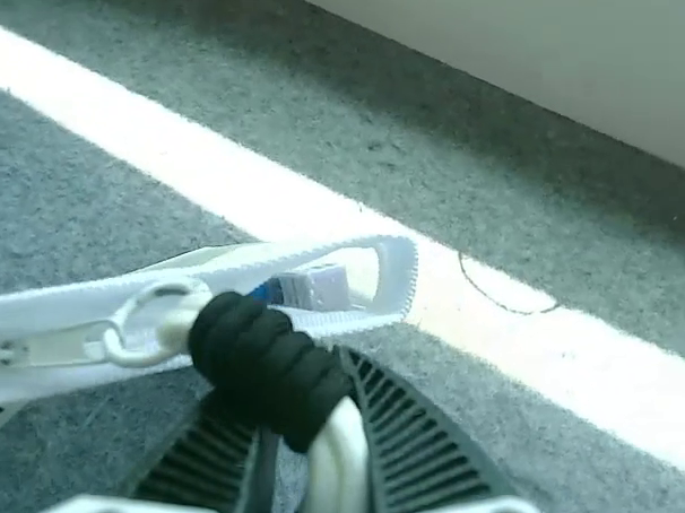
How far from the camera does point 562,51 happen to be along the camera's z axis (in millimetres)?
427

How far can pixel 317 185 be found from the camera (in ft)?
1.256

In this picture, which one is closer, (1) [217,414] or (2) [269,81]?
(1) [217,414]

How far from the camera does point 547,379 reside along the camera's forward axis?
32.4cm

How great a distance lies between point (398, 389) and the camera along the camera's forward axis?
0.106 m

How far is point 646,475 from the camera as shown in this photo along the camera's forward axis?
29.9cm

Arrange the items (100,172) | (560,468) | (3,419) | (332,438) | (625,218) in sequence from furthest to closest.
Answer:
(625,218)
(100,172)
(560,468)
(3,419)
(332,438)

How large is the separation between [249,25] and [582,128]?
318mm

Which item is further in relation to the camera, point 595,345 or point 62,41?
point 62,41

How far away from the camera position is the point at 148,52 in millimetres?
434

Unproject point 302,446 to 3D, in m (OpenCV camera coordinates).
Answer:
(-0.007, 0.035, 0.095)

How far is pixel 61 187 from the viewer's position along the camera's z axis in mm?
353

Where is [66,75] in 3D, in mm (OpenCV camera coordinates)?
(-216, -142, 408)

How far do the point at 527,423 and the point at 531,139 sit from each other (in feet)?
0.823

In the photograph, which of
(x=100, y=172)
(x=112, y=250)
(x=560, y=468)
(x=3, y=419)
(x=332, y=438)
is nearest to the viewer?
(x=332, y=438)

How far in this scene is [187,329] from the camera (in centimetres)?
10.3

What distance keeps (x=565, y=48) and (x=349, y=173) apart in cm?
21.4

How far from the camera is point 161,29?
45.1cm

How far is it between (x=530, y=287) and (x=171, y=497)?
12.77 inches

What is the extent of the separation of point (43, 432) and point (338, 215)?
22.0 centimetres

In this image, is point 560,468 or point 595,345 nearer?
point 560,468

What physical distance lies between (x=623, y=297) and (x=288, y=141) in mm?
277

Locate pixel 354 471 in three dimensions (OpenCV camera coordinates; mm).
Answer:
(2, 38, 89)
